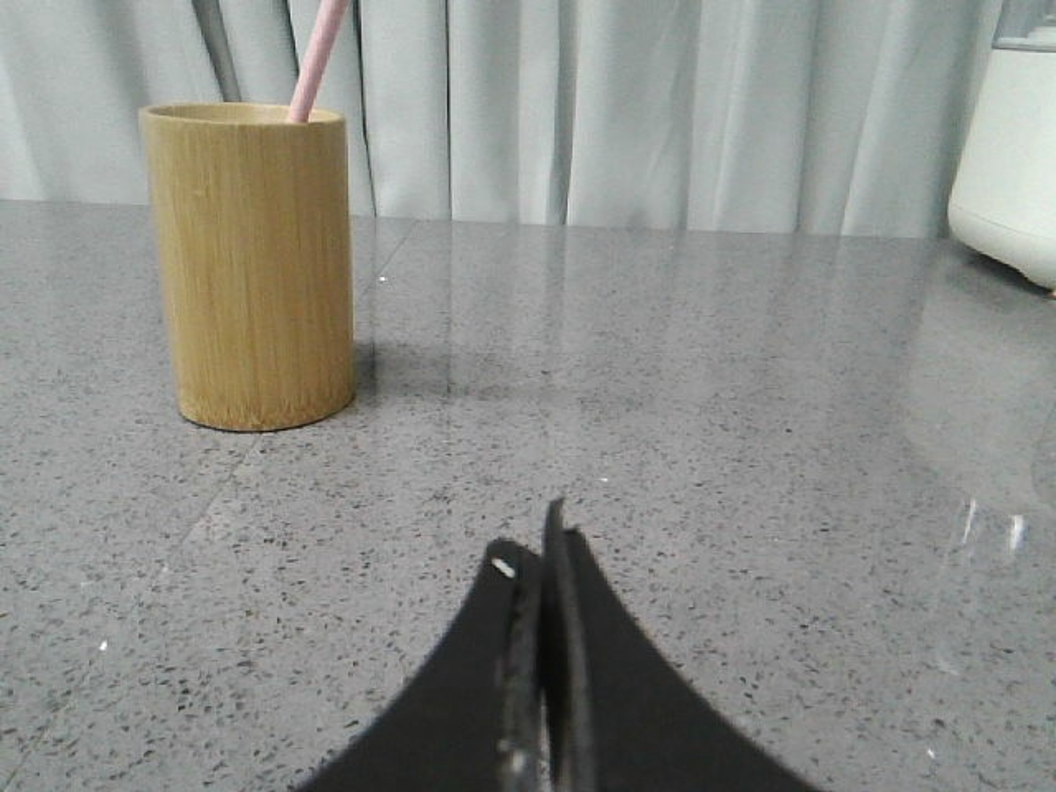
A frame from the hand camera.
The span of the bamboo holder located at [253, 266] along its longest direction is fifteen centimetres.
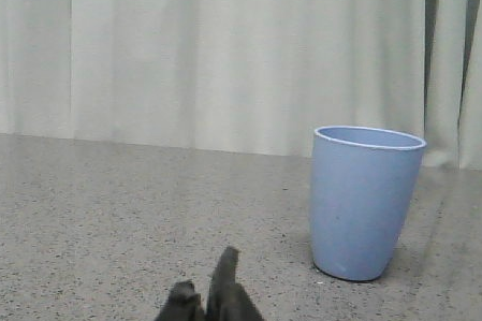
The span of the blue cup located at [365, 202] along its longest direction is twelve centimetres.
